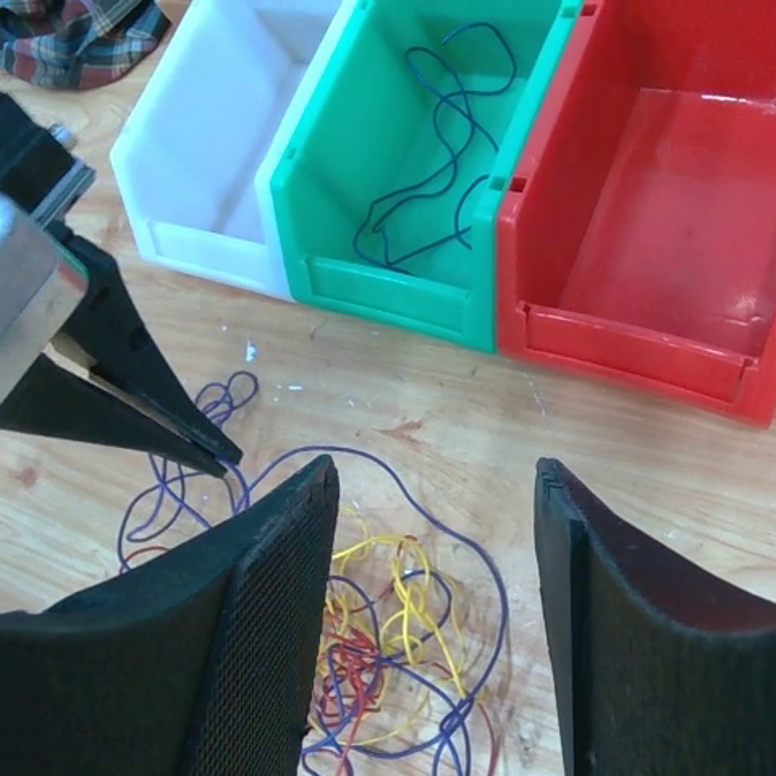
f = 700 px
If the centre marker had to be moved to sit on the red bin at (670,227), should the marker go right or left?
[1] right
[2] left
1
Would cropping away the right half of this picture keep the red bin at (670,227) in view?
[1] yes
[2] no
2
